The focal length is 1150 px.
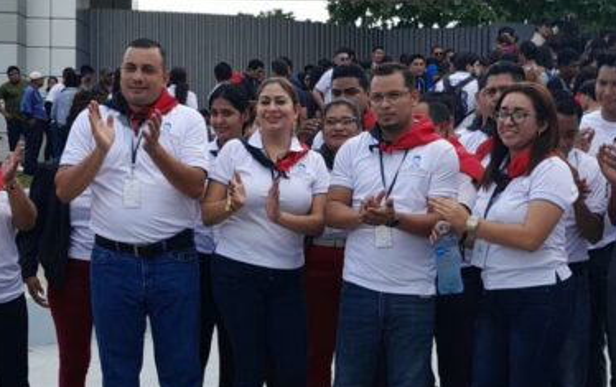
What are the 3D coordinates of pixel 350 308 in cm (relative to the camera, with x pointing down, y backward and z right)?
(50, -500, 18)

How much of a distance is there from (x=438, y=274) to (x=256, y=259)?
856mm

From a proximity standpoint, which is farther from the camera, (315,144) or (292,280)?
(315,144)

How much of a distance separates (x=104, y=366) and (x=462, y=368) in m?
1.66

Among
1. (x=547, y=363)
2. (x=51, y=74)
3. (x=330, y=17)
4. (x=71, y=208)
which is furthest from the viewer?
(x=330, y=17)

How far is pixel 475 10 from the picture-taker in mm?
41930

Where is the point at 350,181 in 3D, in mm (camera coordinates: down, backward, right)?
(-51, -5123, 188)

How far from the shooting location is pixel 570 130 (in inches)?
213

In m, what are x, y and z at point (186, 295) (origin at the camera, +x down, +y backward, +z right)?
(0.47, -5.34, -0.56)

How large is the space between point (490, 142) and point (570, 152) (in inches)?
15.6

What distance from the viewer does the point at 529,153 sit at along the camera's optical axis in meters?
4.79

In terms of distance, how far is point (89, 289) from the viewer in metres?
5.65

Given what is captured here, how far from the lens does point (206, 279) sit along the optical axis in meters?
5.75

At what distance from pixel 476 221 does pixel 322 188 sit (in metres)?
0.93

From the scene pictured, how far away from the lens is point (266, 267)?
525 centimetres

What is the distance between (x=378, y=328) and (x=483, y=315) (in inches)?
18.2

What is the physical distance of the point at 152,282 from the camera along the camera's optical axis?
527cm

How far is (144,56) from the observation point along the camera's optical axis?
209 inches

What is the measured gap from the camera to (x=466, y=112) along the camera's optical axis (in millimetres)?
10010

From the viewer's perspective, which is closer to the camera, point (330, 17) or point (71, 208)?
point (71, 208)

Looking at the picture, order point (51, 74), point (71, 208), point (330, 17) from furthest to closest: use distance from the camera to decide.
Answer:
point (330, 17) > point (51, 74) > point (71, 208)

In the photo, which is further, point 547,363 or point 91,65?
point 91,65

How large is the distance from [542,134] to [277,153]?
129 centimetres
